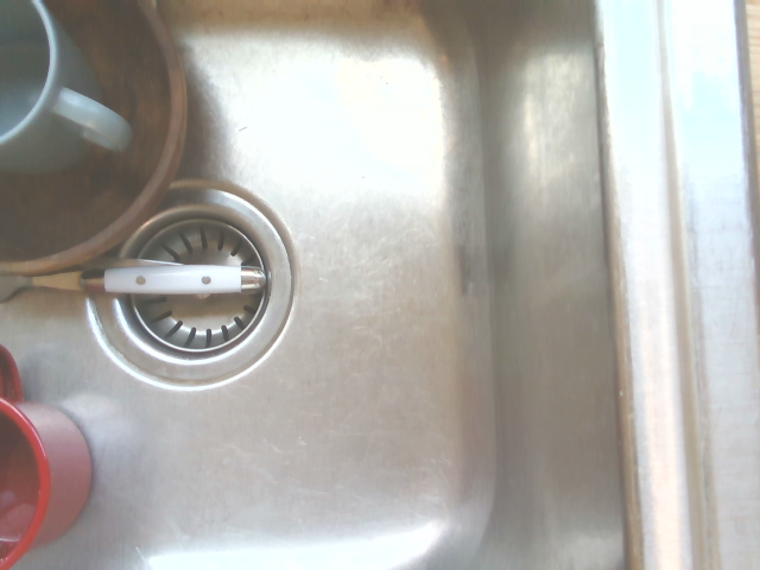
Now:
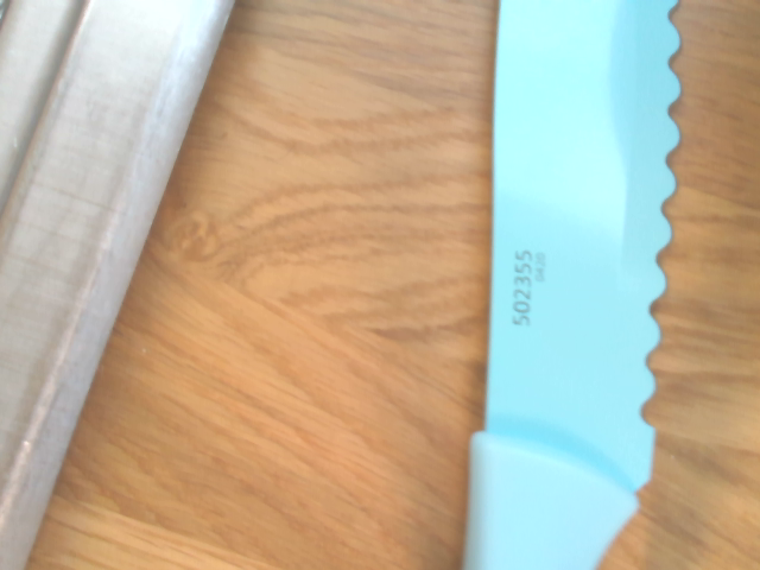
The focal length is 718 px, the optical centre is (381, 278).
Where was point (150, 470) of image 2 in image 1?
out of view
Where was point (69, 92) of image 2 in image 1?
[711, 499]
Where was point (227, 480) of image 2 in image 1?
out of view
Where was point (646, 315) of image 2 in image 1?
out of view
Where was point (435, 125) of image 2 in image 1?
out of view
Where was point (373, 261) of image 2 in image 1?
out of view
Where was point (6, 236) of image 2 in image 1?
out of view
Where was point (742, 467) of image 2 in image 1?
out of view
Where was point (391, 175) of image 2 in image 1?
out of view
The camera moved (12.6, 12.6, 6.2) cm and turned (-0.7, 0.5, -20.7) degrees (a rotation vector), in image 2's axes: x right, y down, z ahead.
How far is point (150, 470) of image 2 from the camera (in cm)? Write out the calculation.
Same point in image 1: out of view, so can't triangulate
Depth by eye ≈ 16.5 cm
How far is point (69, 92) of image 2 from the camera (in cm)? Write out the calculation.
Same point in image 1: (711, 499)
Lens distortion: small
Without the rotation = (711, 499) rotated by (0.7, -0.5, 20.7) degrees = (605, 589)
Disparity in x = 605 − 69 = 536 px
Pixels from centre = 605 − 381 = 224 px
Depth = (focal length × move right − pixels from centre × move ahead) ÷ disparity = (718 × 12.6 − 224 × 6.2) ÷ 536 = (9046.8 − 1388.8) ÷ 536 = 7658 ÷ 536 = 14.3 cm
